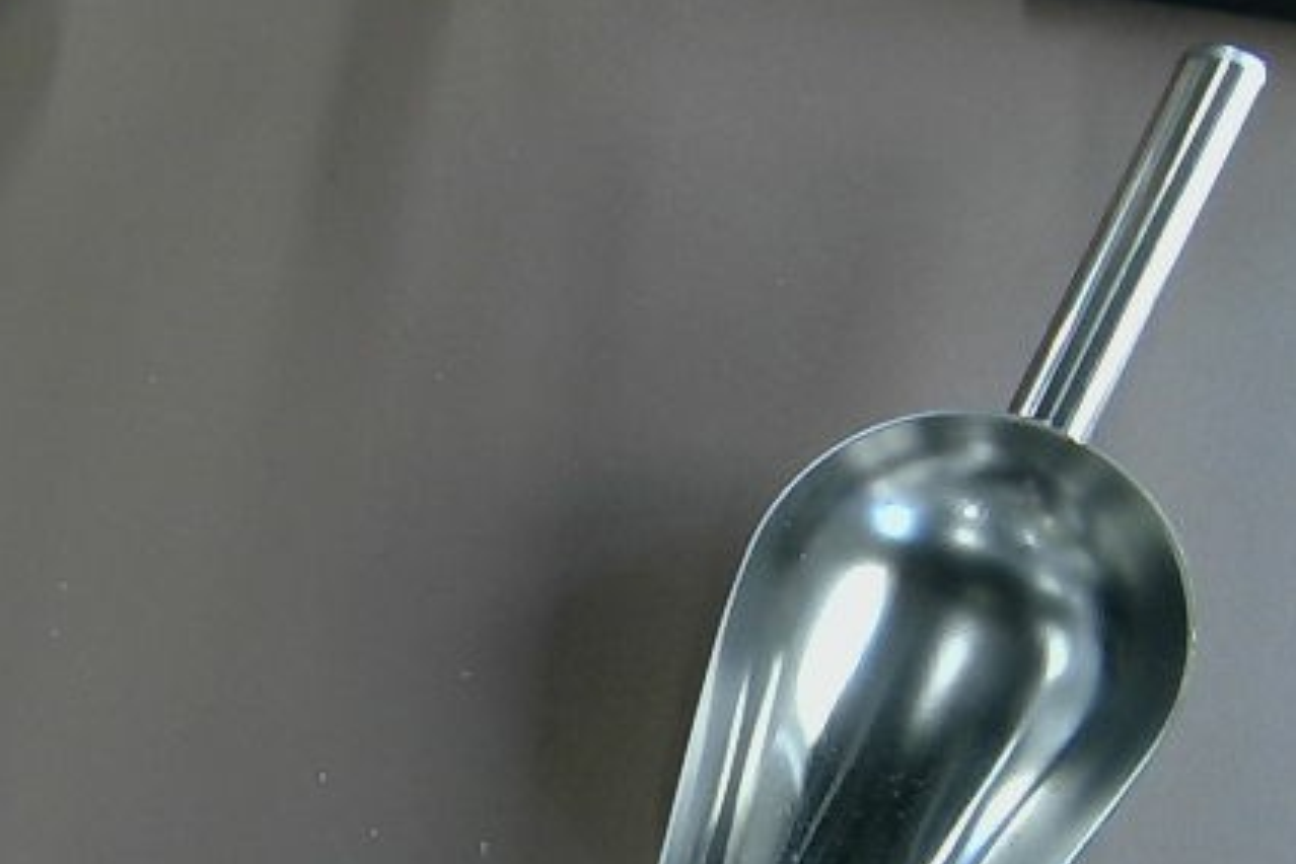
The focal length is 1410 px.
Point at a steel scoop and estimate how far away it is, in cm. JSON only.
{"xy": [929, 737], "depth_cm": 32.4}
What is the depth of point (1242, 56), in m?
0.304
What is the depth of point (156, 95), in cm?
38.1
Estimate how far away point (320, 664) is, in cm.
35.3
